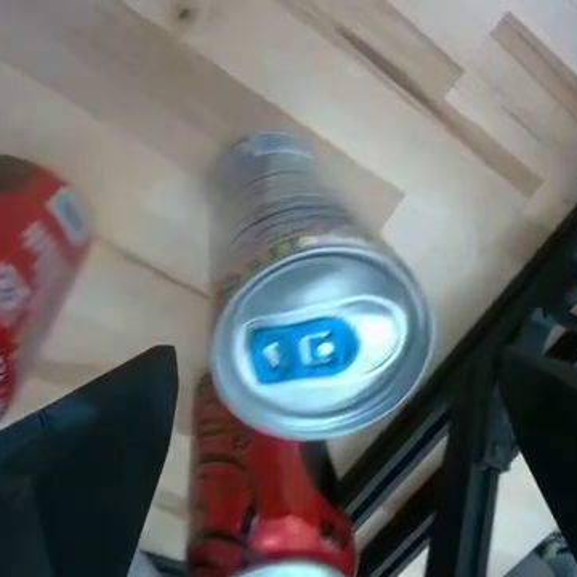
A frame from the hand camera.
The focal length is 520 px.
Pushing the red can located at column 271, row 529 to the silver can located at column 326, row 321 moves it, in depth from the camera, closer
Toward the silver can located at column 326, row 321, the red can located at column 271, row 529 must move in the image in this vertical direction: up.
The correct sideways move for the gripper to line up with the red can located at column 271, row 529 is to the left.
